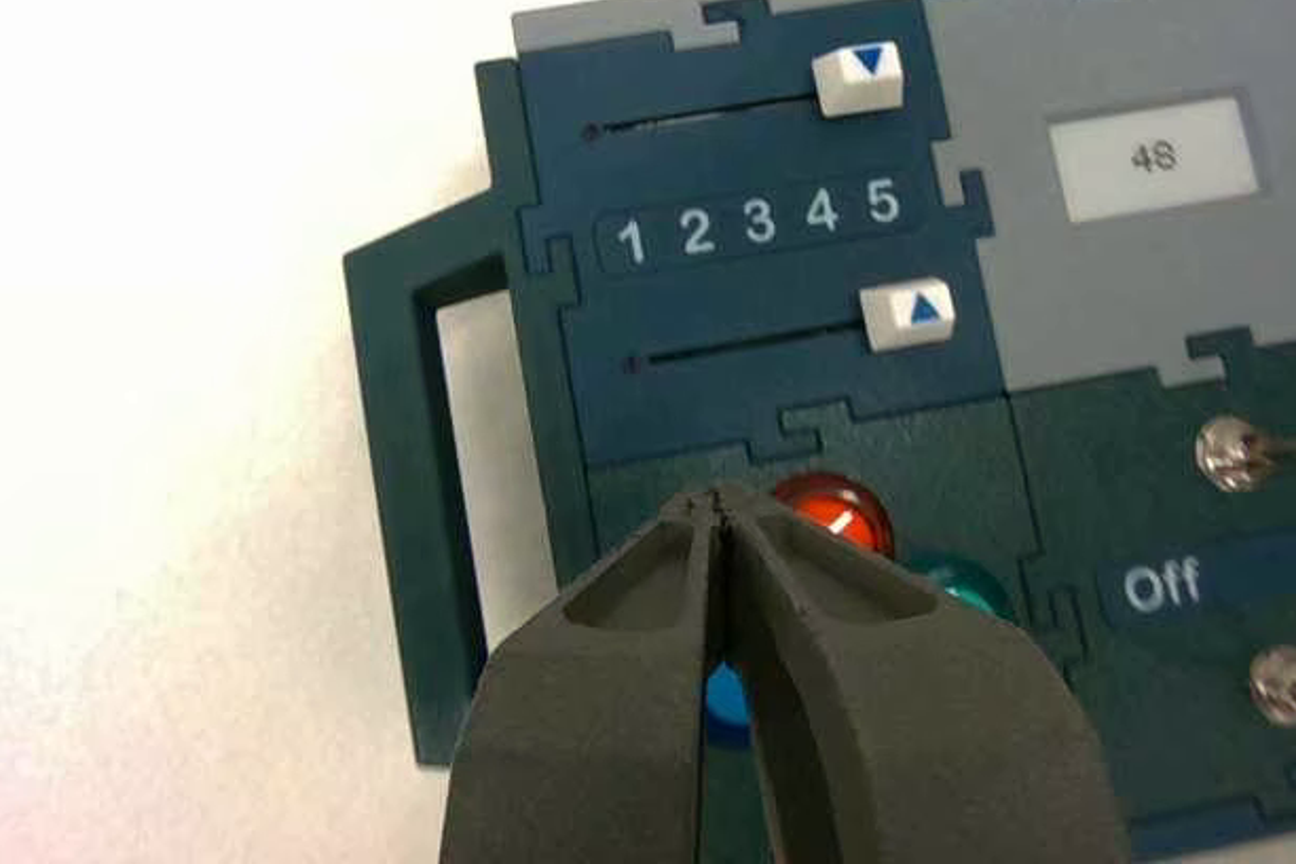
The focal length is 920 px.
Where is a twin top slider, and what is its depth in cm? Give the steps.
Position in the image: (857, 74)
Endpoints: (817, 87), (904, 72)
Span in pixels = √((904 − 817)² + (87 − 72)²) = 88 px
Real span ≈ 2.0 cm
Distance from the camera = focal length × real span ÷ span in pixels = 920 × 2.0 ÷ 88 = 20.9 cm
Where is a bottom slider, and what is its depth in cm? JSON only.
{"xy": [910, 313], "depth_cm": 20.6}
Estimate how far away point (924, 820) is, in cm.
6.9
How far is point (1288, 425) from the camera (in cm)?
21.5
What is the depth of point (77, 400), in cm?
29.0
